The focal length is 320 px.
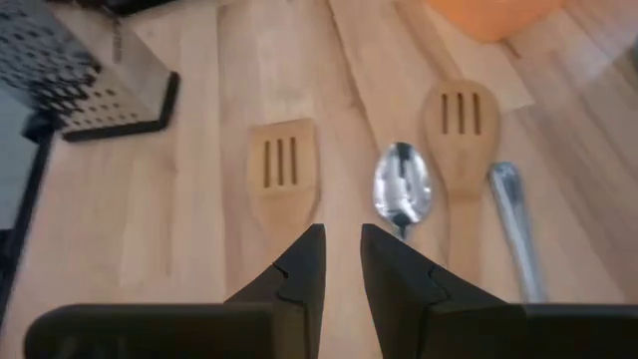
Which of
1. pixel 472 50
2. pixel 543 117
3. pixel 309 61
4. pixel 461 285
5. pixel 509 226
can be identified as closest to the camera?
pixel 461 285

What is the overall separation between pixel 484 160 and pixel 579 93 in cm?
10.6

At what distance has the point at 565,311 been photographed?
0.115 feet

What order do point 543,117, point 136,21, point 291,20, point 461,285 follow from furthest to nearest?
point 136,21
point 291,20
point 543,117
point 461,285

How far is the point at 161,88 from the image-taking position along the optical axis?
0.336m

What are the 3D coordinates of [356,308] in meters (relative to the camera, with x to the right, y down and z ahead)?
(0.027, 0.086, 0.216)

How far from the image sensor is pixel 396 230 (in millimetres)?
235

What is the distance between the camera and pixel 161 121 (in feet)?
1.071

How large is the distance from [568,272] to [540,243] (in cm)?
2.2

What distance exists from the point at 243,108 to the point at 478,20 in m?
0.248

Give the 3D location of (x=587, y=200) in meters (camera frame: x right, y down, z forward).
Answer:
(0.187, 0.014, 0.220)

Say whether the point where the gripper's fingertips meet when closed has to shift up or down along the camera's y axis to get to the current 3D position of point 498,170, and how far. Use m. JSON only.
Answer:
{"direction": "up", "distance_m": 0.027}

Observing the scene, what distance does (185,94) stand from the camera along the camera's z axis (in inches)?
13.72

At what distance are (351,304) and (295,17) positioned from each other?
0.318m

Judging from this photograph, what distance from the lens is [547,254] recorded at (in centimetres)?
20.9

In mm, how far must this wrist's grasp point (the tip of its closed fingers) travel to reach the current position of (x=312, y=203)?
144

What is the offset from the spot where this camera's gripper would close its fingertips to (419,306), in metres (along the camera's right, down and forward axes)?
(0.009, 0.005, -0.049)

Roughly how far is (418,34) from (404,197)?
0.188 metres

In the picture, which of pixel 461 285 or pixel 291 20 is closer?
pixel 461 285

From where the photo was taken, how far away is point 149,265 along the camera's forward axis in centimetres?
26.1

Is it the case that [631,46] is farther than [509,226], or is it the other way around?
[631,46]

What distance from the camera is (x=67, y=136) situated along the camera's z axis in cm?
34.2

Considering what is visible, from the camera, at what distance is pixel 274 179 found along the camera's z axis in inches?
10.42

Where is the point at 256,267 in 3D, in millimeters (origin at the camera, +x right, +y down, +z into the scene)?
(-45, 65, 243)

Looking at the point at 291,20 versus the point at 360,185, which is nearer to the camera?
the point at 360,185

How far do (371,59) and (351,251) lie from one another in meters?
0.194

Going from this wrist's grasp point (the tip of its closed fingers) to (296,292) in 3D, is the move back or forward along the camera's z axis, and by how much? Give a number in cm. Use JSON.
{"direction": "back", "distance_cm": 4.8}
